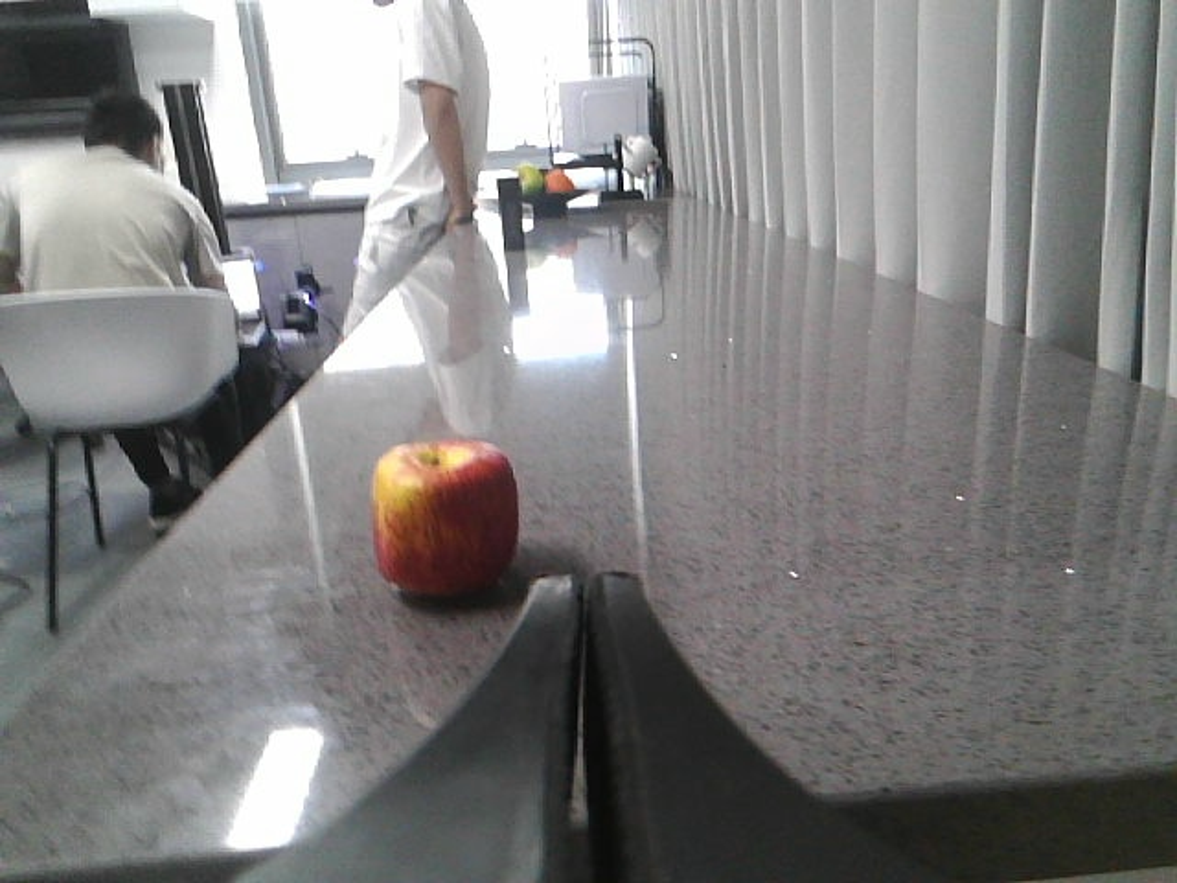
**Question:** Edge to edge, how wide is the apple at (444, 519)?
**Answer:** 6.5 cm

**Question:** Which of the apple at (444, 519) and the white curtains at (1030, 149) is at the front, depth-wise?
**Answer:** the apple

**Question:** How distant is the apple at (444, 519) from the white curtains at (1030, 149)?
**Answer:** 69.7 cm

